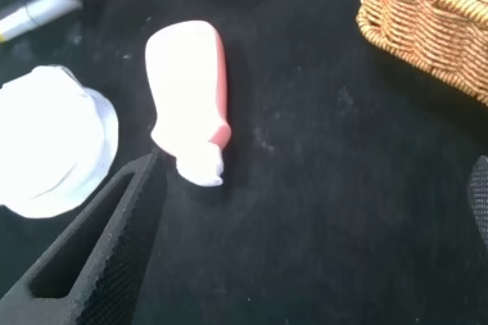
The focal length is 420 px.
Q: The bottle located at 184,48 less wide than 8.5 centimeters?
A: yes
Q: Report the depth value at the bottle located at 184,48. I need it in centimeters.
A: 28.1 centimeters
